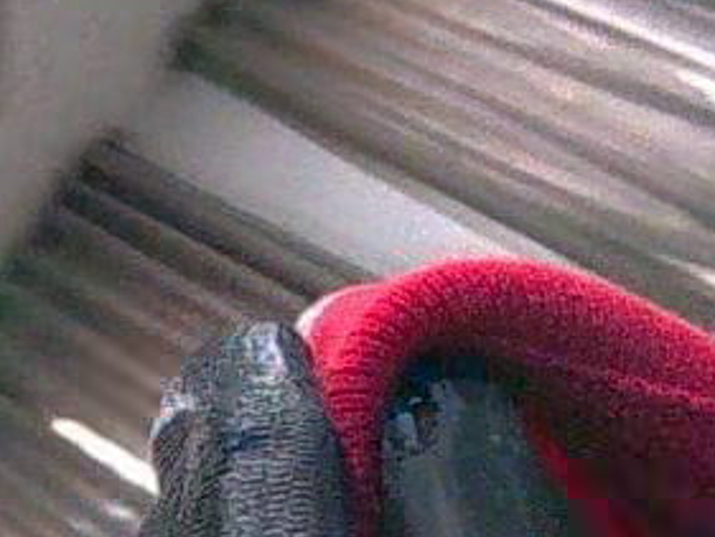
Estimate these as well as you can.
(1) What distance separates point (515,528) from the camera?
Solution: That's 6.6 cm.
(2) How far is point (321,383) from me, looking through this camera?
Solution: Looks like 7.5 cm.
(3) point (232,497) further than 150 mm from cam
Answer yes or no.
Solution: No
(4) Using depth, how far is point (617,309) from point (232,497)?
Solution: ~3.8 cm
